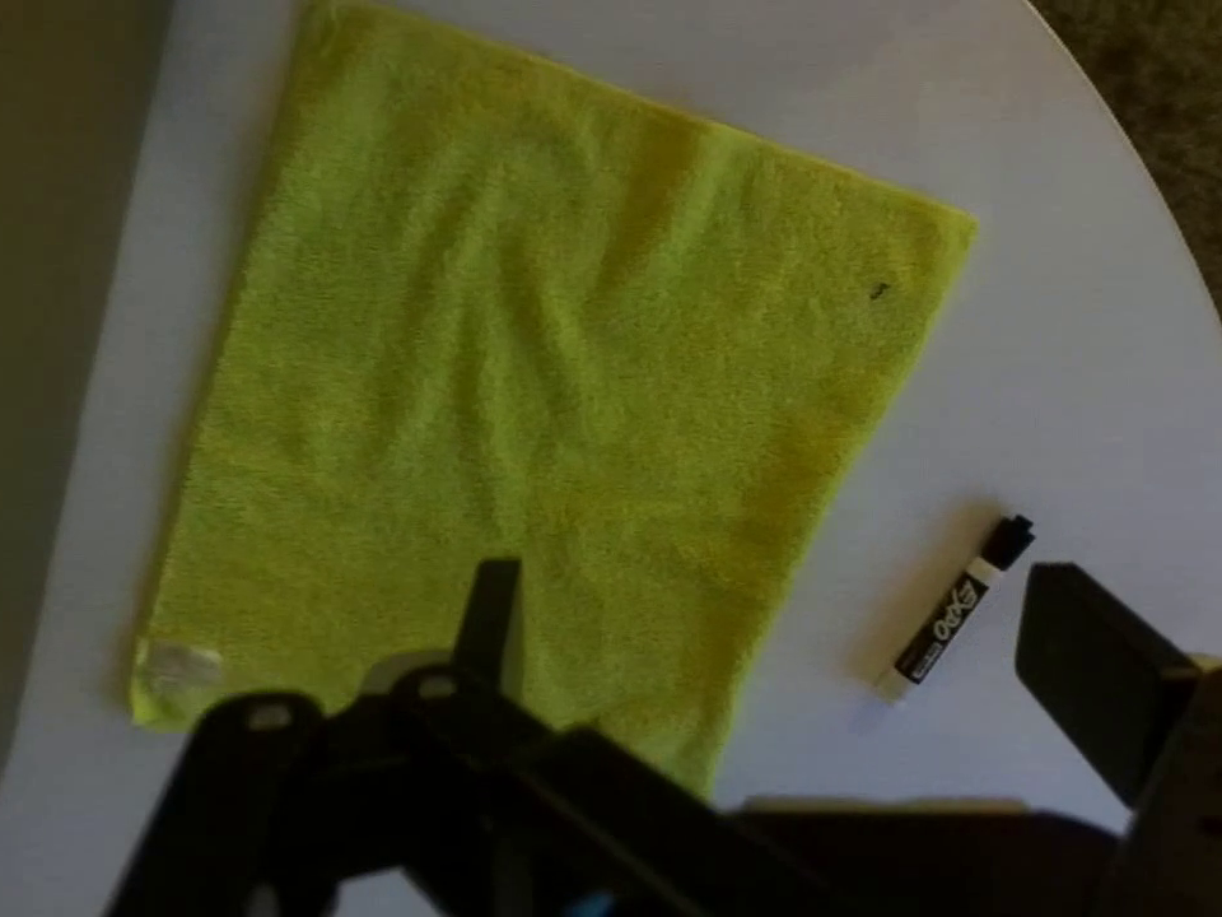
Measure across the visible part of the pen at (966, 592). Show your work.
Actual size ~ 10.7 cm
Opposite edges: (899, 678), (1025, 517)
Size in pixels = sqrt((1025 - 899)**2 + (678 - 517)**2) = 204 px
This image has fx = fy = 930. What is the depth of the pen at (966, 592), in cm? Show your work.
Depth = focal length * actual size / size in pixels = 930 * 10.7 / 204 = 48.8 cm
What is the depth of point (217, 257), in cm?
41.3
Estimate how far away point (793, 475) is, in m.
0.456
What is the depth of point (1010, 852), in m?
0.090
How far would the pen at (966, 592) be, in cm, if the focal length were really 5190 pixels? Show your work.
Depth = focal length * actual size / size in pixels = 5190 * 10.7 / 204 = 272.2 cm
